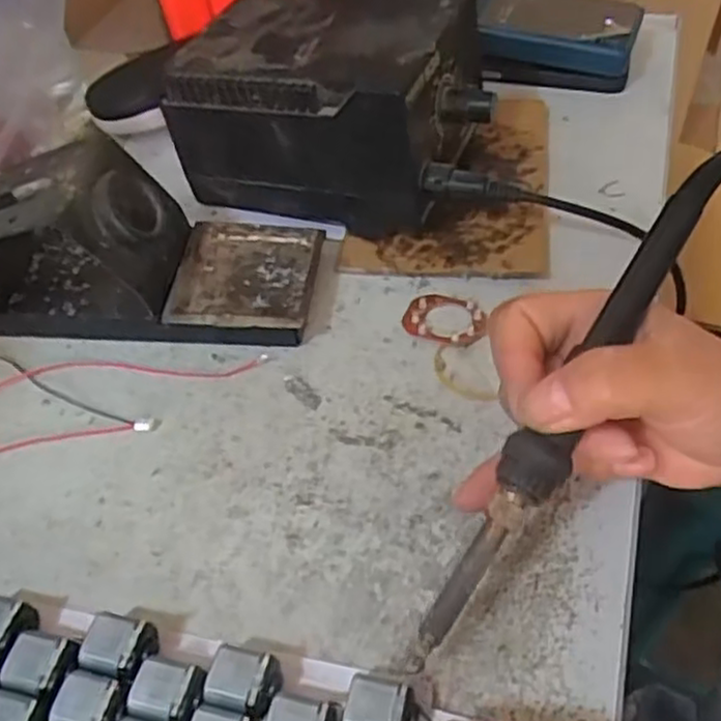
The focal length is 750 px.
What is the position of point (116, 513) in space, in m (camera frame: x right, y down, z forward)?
(-0.100, 0.062, 0.311)

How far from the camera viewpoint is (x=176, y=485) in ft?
1.043

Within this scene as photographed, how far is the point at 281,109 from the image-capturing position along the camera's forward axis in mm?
363

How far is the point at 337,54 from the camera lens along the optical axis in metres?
0.357

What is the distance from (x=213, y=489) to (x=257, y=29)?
0.798ft

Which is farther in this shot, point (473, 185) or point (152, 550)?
point (473, 185)

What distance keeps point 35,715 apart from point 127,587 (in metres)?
0.053

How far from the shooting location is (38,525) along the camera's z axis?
31.1cm

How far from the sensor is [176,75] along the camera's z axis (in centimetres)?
38.2

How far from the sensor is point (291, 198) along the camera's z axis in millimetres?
403

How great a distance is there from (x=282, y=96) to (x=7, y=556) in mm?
236

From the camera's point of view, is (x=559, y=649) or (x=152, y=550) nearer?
(x=559, y=649)

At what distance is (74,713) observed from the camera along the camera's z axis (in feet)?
0.817

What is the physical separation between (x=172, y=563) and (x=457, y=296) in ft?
0.605

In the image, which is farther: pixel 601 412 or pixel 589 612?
pixel 589 612

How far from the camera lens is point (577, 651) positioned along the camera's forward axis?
26.2cm

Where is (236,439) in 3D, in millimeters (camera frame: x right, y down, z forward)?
(-54, 35, 330)

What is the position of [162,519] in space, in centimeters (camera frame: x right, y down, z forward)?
(-8.1, 6.5, 30.9)

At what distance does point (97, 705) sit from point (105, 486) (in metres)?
0.096

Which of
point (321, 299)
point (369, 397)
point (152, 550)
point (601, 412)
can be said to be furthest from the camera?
point (321, 299)

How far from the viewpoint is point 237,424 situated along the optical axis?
1.102 ft

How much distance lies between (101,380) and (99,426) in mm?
27

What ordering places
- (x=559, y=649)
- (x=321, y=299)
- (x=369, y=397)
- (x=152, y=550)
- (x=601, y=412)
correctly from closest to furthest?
(x=601, y=412)
(x=559, y=649)
(x=152, y=550)
(x=369, y=397)
(x=321, y=299)
